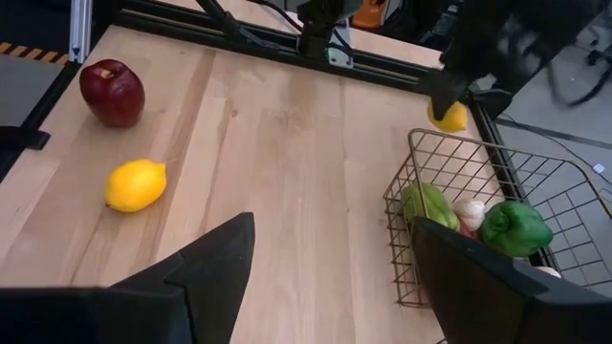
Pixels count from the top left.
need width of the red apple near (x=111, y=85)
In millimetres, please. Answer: About 68 millimetres.
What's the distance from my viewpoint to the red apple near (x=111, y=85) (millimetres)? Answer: About 369 millimetres.
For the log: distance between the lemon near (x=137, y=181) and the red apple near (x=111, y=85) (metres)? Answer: About 0.13 metres.
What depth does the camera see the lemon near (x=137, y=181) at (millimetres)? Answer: About 341 millimetres.
